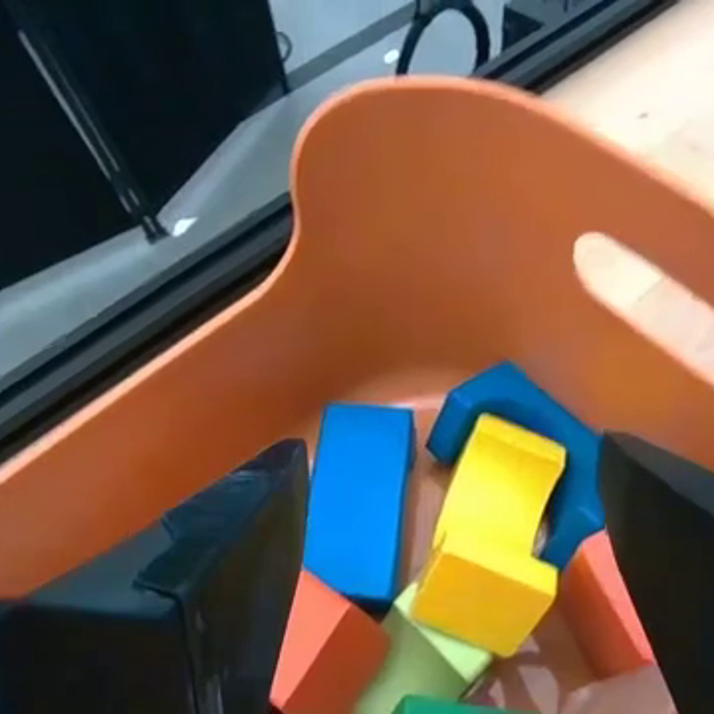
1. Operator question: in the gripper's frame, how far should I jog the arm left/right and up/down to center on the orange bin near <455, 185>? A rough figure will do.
right by 1 centimetre and up by 4 centimetres
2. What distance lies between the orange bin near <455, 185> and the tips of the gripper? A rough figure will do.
9 centimetres
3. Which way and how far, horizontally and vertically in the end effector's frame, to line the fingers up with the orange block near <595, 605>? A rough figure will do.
right by 4 centimetres and down by 6 centimetres
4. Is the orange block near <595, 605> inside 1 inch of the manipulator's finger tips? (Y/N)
N
